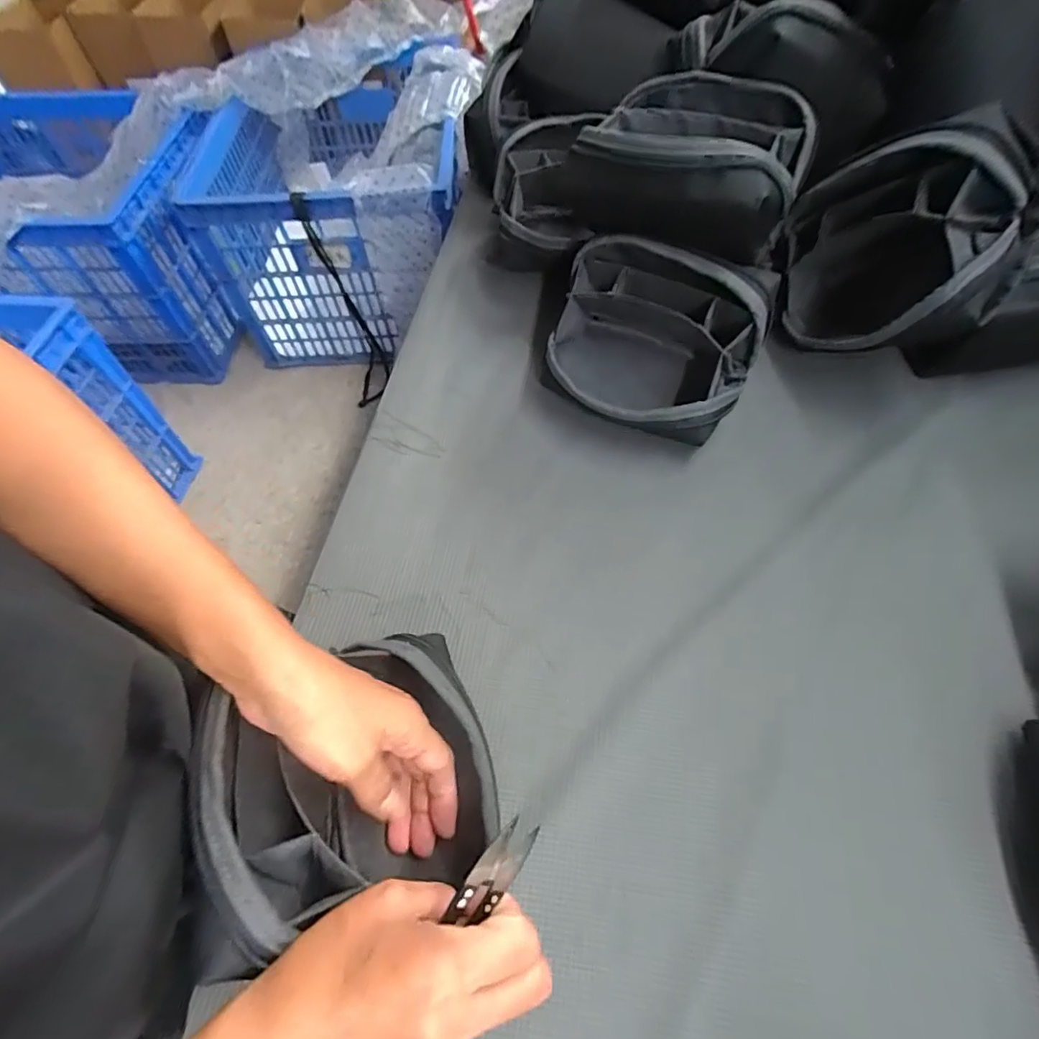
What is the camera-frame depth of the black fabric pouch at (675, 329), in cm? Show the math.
Edge pixels: (562, 309), (755, 364)
Physical span across the view: about 16.6 cm
Span in pixels = sqrt((755 - 562)^2 + (364 - 309)^2) = 201 px
Focal length: about 560 px
Distance from the camera = focal length * physical span / span in pixels = 560 * 16.6 / 201 = 46.2 cm
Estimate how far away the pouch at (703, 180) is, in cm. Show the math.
Edge pixels: (576, 137), (803, 185)
Physical span across the view: about 18.3 cm
Span in pixels = sqrt((803 - 576)^2 + (185 - 137)^2) = 232 px
Distance from the camera = focal length * physical span / span in pixels = 560 * 18.3 / 232 = 44.2 cm
